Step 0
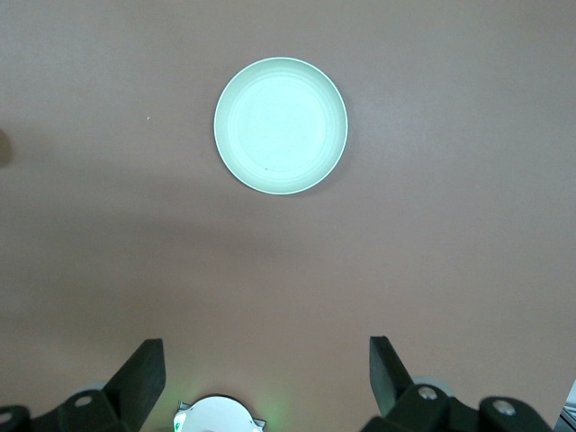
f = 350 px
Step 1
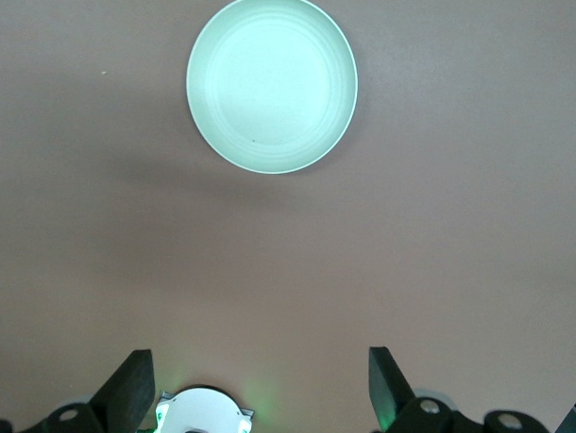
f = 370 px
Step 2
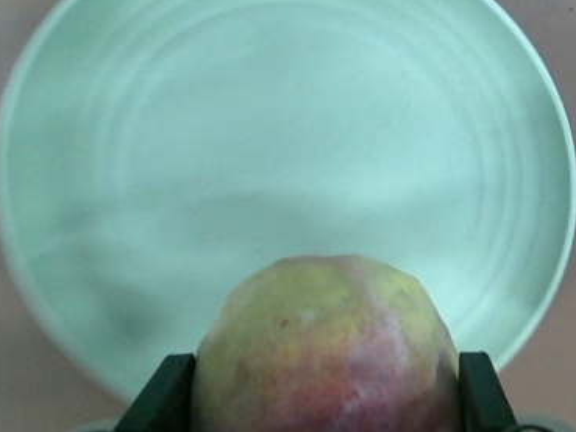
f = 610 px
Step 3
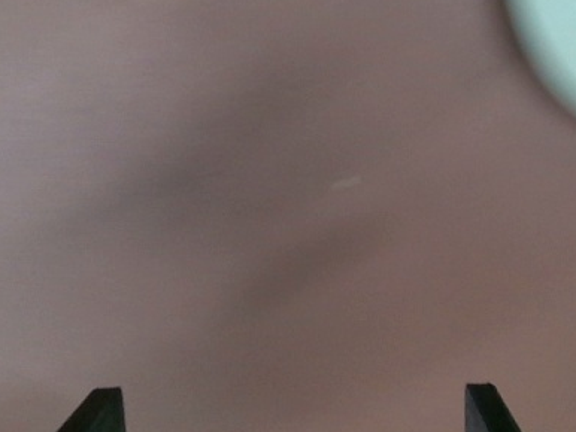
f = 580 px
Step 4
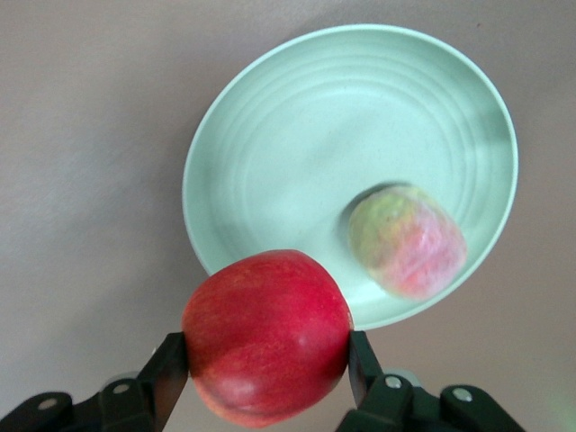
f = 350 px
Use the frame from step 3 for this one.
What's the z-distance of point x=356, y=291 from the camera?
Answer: 0.37 m
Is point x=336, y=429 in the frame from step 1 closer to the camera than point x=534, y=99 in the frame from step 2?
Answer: no
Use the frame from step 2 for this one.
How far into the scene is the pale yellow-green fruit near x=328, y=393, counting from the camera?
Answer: 0.14 m
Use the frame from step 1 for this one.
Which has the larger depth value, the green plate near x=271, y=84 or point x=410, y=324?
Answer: point x=410, y=324
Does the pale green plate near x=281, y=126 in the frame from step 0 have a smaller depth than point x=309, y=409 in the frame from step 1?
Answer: yes
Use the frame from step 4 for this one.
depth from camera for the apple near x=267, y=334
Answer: 0.13 m
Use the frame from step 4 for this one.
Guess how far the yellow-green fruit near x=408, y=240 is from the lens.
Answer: 0.22 m
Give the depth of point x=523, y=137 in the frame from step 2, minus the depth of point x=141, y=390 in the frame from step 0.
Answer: 0.11 m
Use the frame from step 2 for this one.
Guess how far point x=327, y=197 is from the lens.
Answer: 0.26 m
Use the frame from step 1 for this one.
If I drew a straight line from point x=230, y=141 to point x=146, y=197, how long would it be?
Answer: 0.16 m
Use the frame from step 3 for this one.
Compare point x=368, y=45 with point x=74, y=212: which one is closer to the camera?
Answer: point x=368, y=45
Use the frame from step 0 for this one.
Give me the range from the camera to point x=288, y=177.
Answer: 0.62 m
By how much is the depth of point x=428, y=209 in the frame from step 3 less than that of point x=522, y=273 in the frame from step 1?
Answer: 0.25 m
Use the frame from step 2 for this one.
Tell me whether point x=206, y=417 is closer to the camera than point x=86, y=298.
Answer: yes
